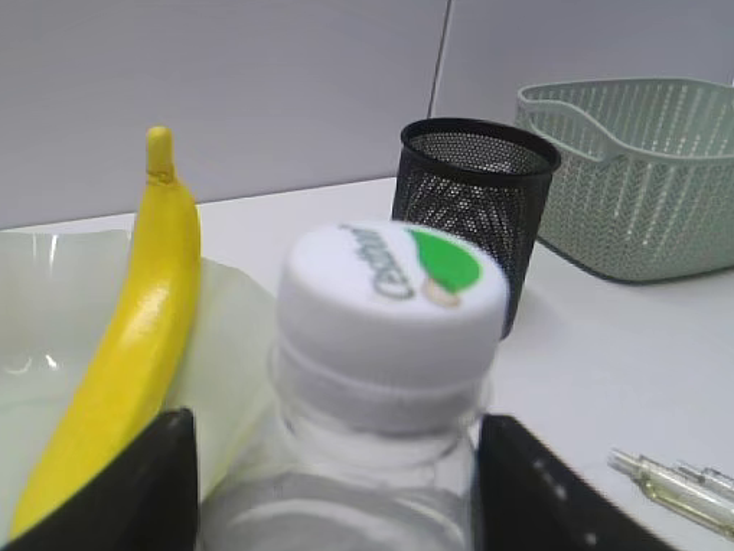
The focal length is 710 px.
Question: If y counts upward from the bottom of the image, does max(y of the bottle at pixel <336, 538>, y of the cap at pixel <410, 331>) equal the y of the bottle at pixel <336, 538>?
Answer: no

Question: If the gripper was sweeping leftward in the camera view to line up with the banana at pixel <118, 398> and stopped now, which describes its error, stopped short or overshot?
Answer: stopped short

Question: Does nudging the bottle at pixel <336, 538> on its right side, as the camera sees it, move it farther or closer, relative to the banana at pixel <118, 398>?
Answer: closer

